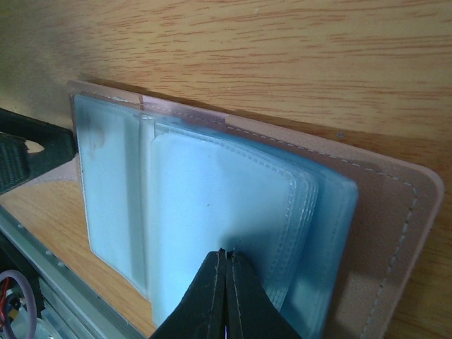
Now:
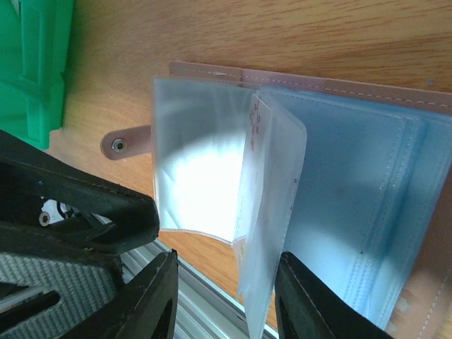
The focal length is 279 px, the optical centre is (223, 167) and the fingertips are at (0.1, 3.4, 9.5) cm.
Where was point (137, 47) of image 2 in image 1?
[37, 56]
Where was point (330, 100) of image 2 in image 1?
[225, 141]
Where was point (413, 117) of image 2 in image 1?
[308, 174]
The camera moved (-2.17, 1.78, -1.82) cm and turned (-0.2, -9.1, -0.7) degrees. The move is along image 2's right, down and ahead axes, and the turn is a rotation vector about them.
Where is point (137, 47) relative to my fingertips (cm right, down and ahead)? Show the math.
Same point in image 1: (37, 56)
Lens distortion: small
Without the rotation = (37, 56) rotated by (0.2, 9.1, 0.7) degrees = (96, 63)
Parallax in x = 96 - 137 = -41 px
Pixels from centre = 96 - 223 = -127 px
Depth = (focal length * move right - pixels from centre * move ahead) / parallax = (279 * (-2.17) - (-127) * (-1.82)) / (-41) = (-605.43 - 231.14) / (-41) = -836.57 / (-41) = 20.4 cm
Right of the camera ~ -6.4 cm
Down from the camera ~ -8.9 cm
Offset = (right, down, depth) - fingertips = (-6.4, -8.9, 20.4) - (0.1, 3.4, 9.5) = (-6.5, -12.3, 10.9) cm
Between the fingers? no
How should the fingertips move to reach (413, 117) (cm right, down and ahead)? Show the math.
Same point in image 1: (308, 174)
Lens distortion: small
Without the rotation = (308, 174) rotated by (0.2, 9.1, 0.7) degrees = (359, 175)
Parallax in y = 175 - 117 = 58 px
Pixels from centre = 175 - 167 = 8 px
Depth = (focal length * move down - pixels from centre * move ahead) / parallax = (279 * 1.78 - 8 * (-1.82)) / 58 = (496.62 - (-14.56)) / 58 = 511.18 / 58 = 8.8 cm
Right of the camera = (x - centre x) * depth / focal length = (413 - 223) * 8.8 / 279 = 6.0 cm
Down from the camera = (y - centre y) * depth / focal length = (117 - 167) * 8.8 / 279 = -1.6 cm
Offset = (right, down, depth) - fingertips = (6.0, -1.6, 8.8) - (0.1, 3.4, 9.5) = (5.9, -5.0, -0.7) cm
Between the fingers? no
